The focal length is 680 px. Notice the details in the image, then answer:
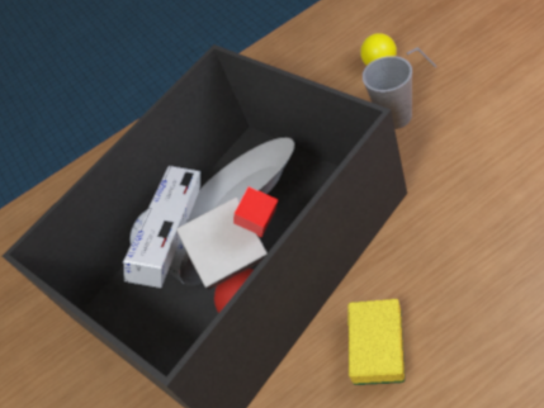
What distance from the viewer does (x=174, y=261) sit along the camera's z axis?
34.80 inches

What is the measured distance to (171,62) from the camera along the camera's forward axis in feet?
7.828

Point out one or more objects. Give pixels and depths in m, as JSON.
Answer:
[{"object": "cube", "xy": [254, 210], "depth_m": 0.777}, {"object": "box", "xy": [221, 245], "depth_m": 0.804}, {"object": "plate", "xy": [244, 175], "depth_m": 0.984}]

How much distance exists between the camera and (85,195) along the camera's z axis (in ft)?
2.892

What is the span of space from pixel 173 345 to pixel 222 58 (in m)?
0.401

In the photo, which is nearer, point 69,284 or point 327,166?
point 69,284

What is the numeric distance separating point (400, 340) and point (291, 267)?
0.153 meters

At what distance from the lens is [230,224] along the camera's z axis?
80.9 cm

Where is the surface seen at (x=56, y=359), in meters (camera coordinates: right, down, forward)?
(-0.291, 0.210, 0.927)

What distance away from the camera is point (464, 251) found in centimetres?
84.9

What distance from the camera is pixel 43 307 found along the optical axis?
3.235ft

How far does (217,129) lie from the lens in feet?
3.365

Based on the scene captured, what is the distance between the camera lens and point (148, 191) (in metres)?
0.967

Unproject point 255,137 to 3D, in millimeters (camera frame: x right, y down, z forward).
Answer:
(-26, -105, 1064)

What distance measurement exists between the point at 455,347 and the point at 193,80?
498 millimetres

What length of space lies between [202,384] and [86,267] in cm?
30.2
